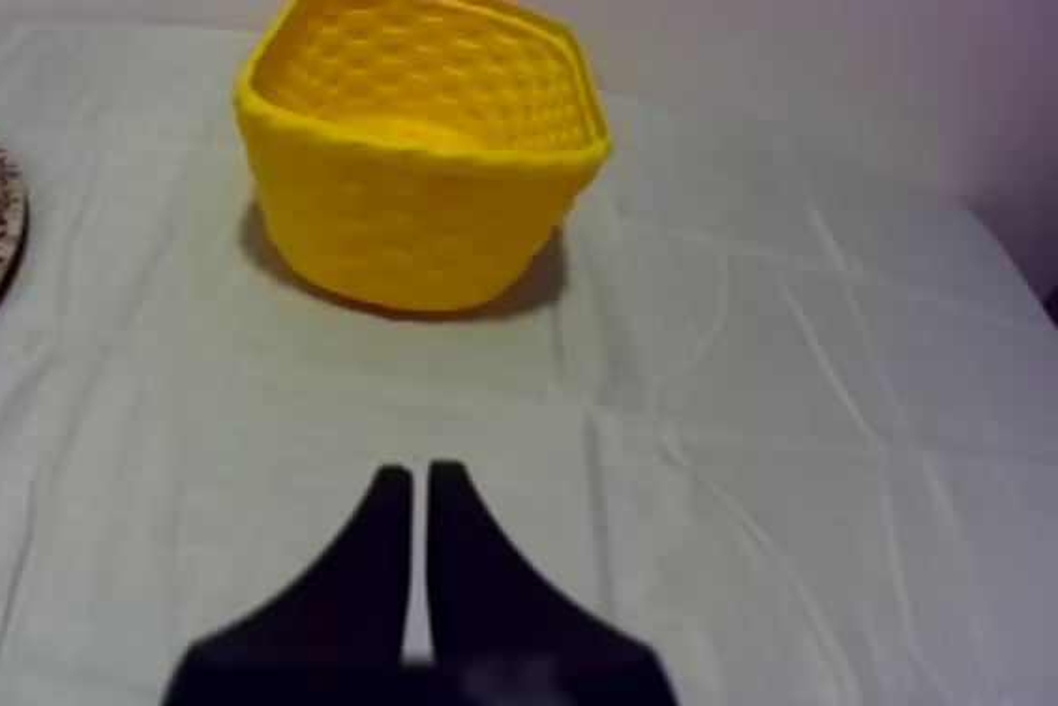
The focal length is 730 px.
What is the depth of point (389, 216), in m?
0.320
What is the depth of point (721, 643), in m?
0.281
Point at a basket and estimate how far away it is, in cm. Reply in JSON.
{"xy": [426, 158], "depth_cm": 29.4}
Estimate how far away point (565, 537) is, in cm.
30.5
